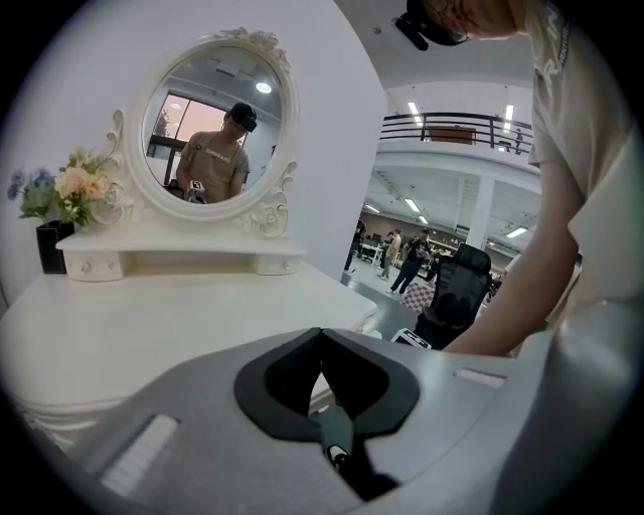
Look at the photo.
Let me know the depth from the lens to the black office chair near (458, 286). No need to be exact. 1.0 m
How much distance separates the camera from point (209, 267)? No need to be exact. 0.4 m
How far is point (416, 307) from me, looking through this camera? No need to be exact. 2.7 m
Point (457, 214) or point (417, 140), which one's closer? Point (417, 140)
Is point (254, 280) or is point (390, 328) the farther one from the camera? Point (390, 328)
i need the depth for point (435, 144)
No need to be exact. 2.1 m
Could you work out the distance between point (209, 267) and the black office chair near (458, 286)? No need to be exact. 1.6 m
